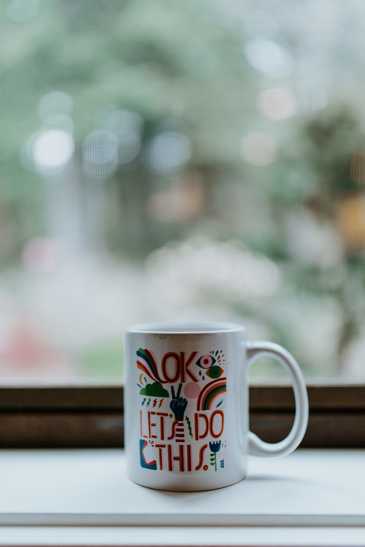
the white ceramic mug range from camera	13.0 in.
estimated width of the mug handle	1.7 in.
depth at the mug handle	14.0 in.
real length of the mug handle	2.9 in.
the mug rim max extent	3.4 in.
